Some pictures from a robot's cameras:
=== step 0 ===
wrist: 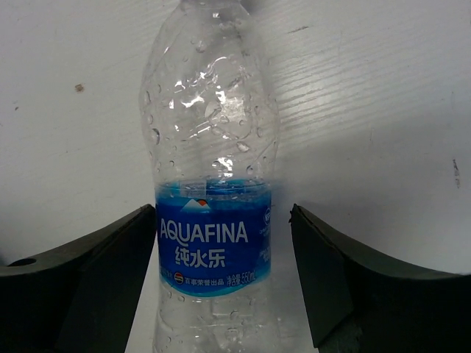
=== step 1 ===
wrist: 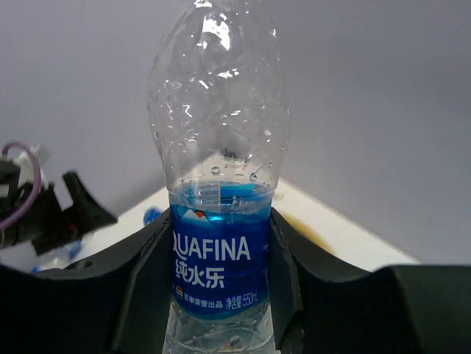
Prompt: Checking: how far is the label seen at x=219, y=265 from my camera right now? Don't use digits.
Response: Four inches.

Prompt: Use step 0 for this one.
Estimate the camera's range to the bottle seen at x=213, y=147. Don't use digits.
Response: Five inches.

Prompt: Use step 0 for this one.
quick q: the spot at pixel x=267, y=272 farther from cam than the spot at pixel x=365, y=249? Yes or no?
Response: Yes.

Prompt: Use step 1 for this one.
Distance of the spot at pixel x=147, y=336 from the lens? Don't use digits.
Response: Four inches.

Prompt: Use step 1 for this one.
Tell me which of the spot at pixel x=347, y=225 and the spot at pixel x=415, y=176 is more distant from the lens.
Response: The spot at pixel x=347, y=225.

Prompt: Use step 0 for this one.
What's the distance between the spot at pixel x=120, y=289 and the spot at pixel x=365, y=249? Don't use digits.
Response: Three inches.

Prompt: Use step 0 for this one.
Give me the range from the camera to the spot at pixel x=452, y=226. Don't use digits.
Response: Six inches.

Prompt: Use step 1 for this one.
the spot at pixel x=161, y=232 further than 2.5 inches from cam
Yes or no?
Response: Yes.

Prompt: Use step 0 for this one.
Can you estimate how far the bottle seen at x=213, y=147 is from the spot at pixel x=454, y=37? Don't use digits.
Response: Five inches.

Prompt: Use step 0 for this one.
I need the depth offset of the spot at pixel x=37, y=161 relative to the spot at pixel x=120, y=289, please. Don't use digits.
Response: Four inches.

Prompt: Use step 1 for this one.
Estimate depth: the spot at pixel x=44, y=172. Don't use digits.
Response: Twenty-five inches.

